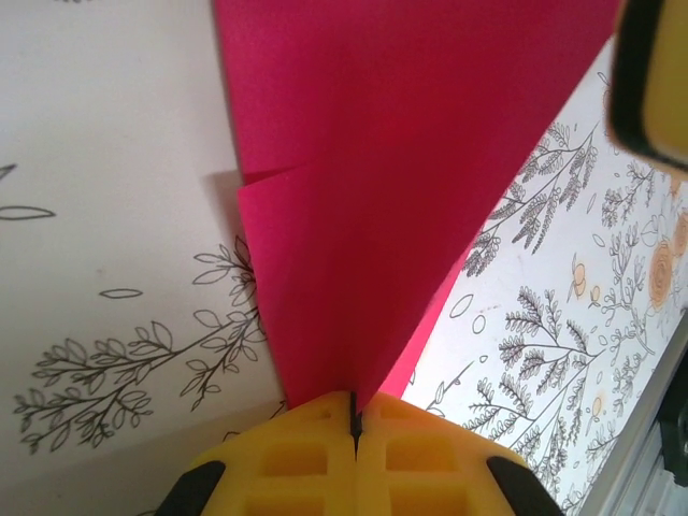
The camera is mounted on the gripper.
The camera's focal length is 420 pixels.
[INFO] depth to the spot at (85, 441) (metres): 0.06
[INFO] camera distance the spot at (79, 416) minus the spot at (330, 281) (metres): -0.02
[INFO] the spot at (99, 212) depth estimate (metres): 0.06
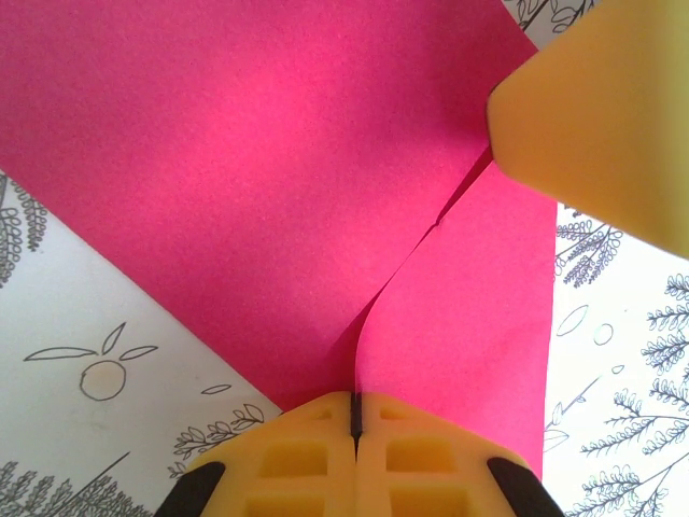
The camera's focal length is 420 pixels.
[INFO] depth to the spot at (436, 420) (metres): 0.08
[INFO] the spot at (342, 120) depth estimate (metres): 0.09
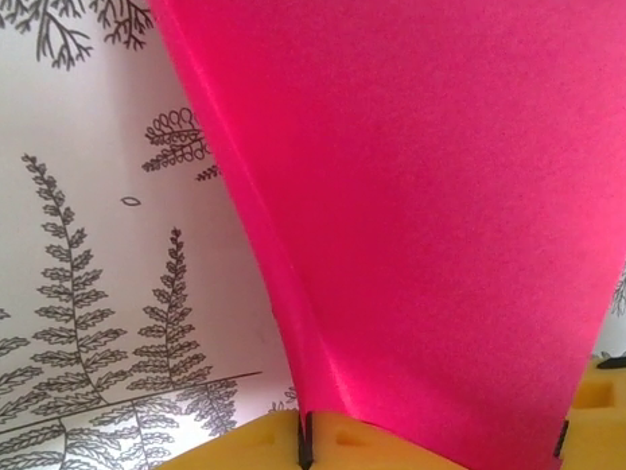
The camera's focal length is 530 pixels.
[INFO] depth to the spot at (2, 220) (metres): 0.09
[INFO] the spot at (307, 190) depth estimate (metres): 0.10
